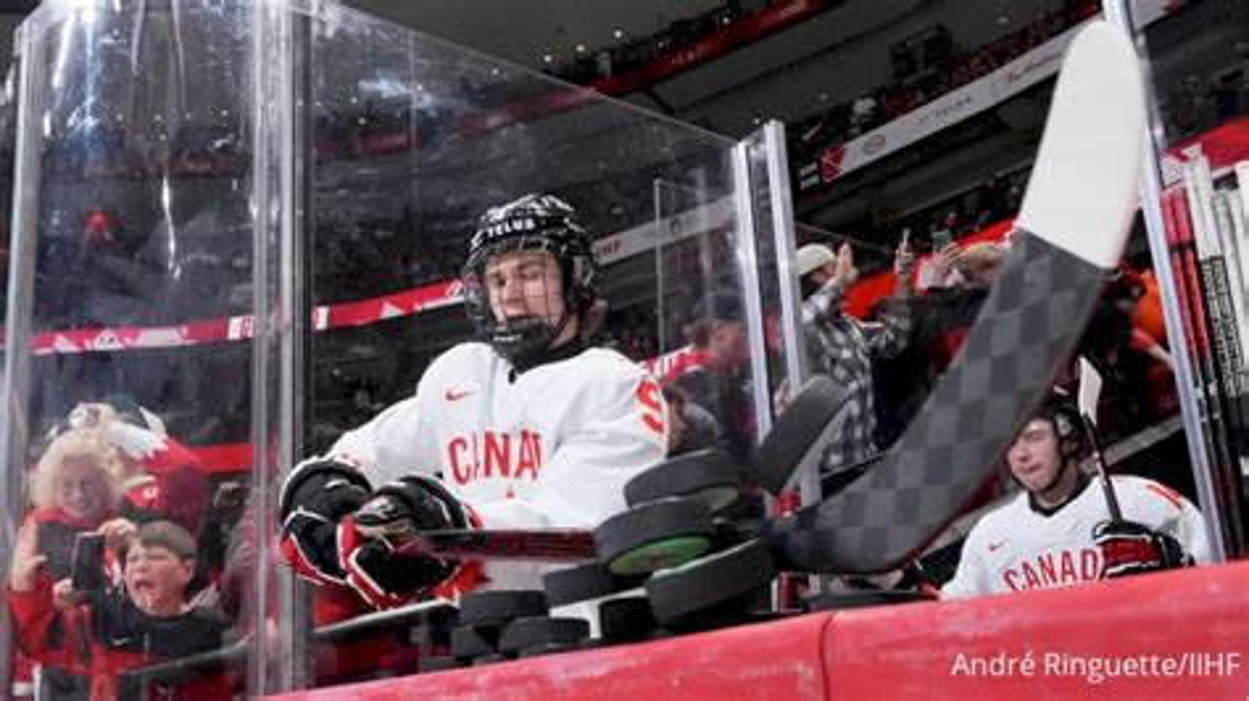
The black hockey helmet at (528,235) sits 399 cm from the camera.
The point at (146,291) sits 433 cm from the camera.
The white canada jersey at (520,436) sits 390 cm from the camera.
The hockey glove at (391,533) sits 310 cm from the camera.
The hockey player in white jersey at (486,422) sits 397 cm from the camera.
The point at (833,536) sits 265 cm from the camera.
